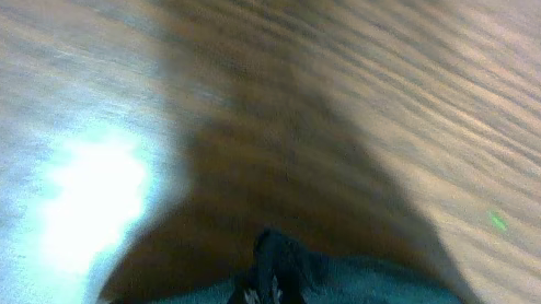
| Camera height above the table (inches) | 5.2 |
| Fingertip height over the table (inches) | 2.2 |
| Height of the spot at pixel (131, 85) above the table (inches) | 0.0 |
